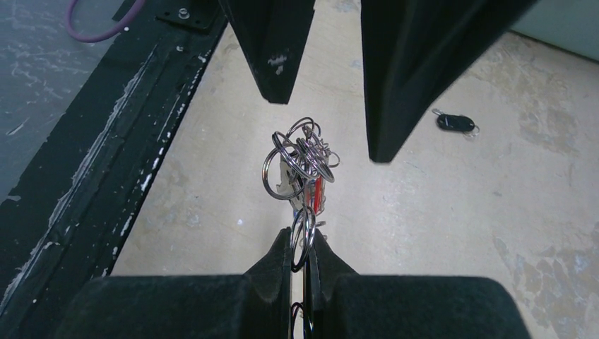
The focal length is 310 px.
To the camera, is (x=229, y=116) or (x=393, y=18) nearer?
(x=393, y=18)

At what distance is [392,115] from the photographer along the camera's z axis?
10.1cm

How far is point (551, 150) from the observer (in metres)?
0.388

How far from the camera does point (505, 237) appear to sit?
1.088 ft

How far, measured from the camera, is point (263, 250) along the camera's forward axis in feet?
0.972

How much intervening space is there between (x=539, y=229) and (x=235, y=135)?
0.357 metres

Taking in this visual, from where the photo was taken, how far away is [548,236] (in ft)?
1.110

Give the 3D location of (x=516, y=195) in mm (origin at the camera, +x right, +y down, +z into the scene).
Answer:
(246, 26, 355)

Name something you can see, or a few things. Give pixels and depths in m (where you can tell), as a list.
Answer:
- keyring (304, 226)
- black fob (455, 122): 0.381 m
- keys (302, 157): 0.125 m
- red-headed key (318, 192): 0.124 m

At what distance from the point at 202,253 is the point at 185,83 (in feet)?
0.653

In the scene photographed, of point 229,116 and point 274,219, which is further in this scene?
point 229,116

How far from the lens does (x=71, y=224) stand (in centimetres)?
28.0

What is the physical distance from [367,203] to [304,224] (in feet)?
0.722

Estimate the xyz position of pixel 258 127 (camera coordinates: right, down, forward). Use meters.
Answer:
(-0.053, -0.053, 0.349)

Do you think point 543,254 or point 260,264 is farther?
point 543,254

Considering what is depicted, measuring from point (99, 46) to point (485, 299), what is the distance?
0.449 metres

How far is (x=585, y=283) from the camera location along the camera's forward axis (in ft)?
1.056

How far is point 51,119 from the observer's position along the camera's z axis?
0.315 meters
